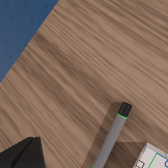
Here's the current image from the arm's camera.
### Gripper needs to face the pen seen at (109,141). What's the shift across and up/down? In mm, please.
66 right / 41 down

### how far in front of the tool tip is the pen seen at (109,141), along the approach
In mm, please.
70

